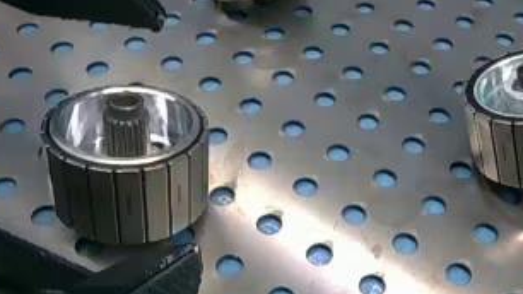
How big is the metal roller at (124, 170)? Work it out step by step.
Physical span ~ 3.8 cm
Edge pixels: (124, 86), (124, 243)
Apparent span = 243 - 86 = 157 px
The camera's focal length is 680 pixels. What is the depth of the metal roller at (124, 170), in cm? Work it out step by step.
Distance = focal length * physical span / apparent span = 680 * 3.8 / 157 = 16.5 cm
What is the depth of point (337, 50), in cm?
22.9
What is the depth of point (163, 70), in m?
0.215
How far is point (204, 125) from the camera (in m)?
0.169
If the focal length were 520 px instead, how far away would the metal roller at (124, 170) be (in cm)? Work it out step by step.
Distance = focal length * physical span / apparent span = 520 * 3.8 / 157 = 12.6 cm
